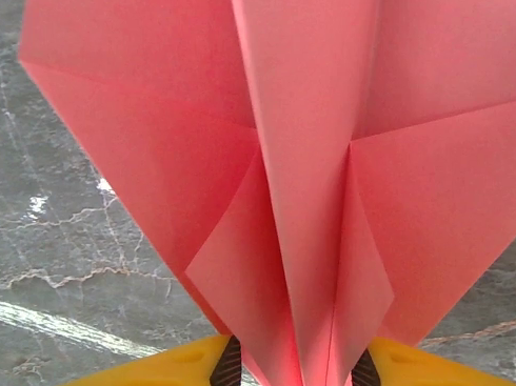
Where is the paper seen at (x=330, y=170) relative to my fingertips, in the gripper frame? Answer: 0.6 cm to the right, 4.2 cm up, 0.6 cm forward
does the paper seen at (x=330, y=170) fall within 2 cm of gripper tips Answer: no
